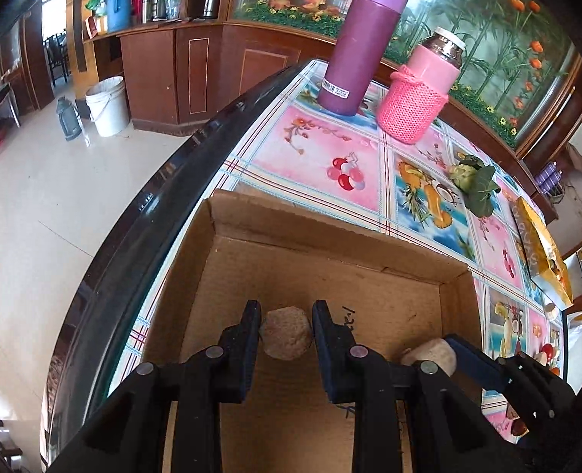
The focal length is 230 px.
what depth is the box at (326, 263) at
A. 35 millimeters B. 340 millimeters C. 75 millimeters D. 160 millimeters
D.

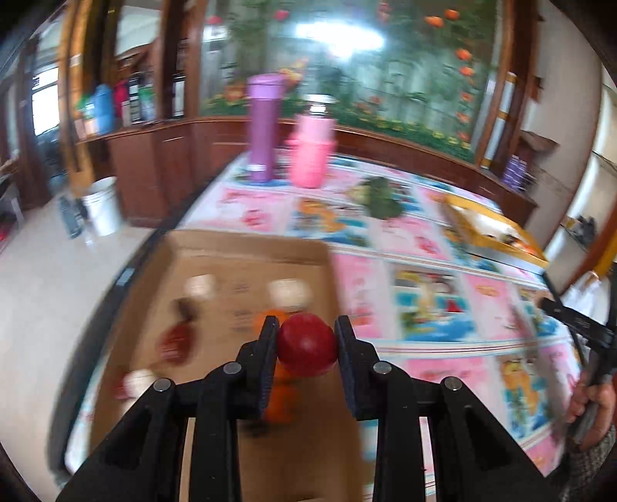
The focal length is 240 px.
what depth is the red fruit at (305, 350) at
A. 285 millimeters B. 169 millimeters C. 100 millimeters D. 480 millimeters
C.

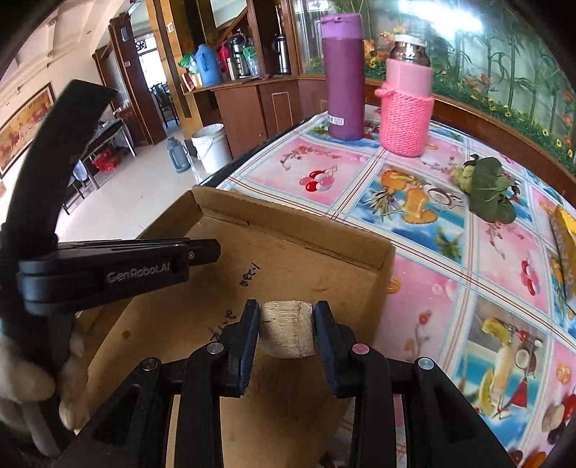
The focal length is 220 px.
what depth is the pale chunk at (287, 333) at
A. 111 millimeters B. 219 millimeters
A.

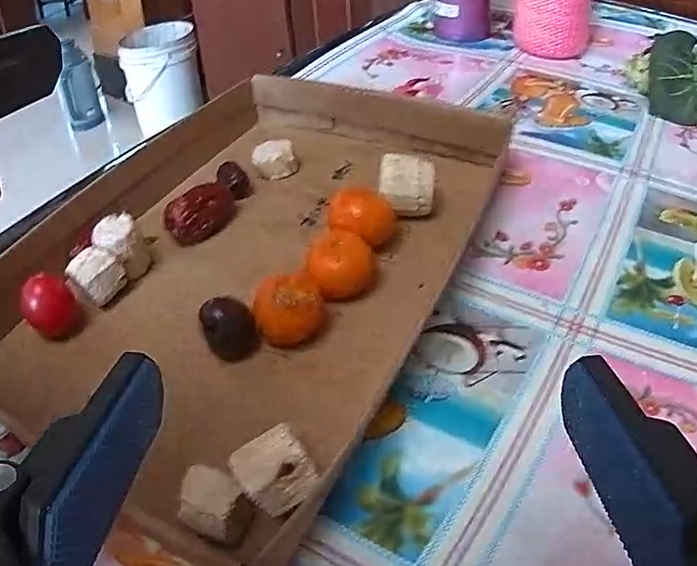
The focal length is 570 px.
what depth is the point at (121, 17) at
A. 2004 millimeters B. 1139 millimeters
A.

